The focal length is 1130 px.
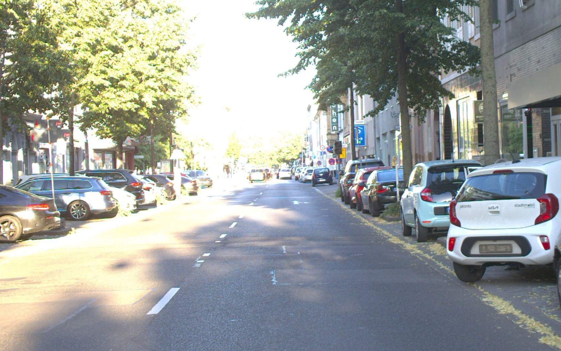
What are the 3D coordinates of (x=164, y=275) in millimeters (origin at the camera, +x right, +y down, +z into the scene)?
(-1696, 1443, 16472)

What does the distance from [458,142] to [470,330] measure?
1407 inches

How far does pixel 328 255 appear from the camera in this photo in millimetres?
19256

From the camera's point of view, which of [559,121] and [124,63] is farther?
[124,63]

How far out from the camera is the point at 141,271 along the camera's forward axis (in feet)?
56.4

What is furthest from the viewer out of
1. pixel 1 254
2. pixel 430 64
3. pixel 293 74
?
pixel 430 64

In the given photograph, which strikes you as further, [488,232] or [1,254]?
[1,254]

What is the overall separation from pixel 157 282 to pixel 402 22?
1459cm

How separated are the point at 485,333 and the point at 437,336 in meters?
0.49

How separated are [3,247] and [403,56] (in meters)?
12.9

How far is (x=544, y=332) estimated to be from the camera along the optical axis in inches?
408

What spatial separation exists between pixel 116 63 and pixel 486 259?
2734cm

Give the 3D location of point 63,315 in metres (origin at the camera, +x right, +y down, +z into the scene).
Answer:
(-2.33, 1.49, 12.13)

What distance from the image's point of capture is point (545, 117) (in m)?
29.5

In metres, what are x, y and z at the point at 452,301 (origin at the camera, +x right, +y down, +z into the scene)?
(1.95, 1.42, 12.75)

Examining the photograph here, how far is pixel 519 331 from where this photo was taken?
1048 centimetres

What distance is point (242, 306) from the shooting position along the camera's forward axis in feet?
40.6

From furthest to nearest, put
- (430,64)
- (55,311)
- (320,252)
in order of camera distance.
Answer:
(430,64) > (320,252) > (55,311)

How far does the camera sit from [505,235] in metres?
13.4

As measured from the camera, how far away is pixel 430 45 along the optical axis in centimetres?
3122

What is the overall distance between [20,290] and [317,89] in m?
41.6

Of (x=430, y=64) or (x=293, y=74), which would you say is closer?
(x=293, y=74)

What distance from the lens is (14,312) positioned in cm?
1244
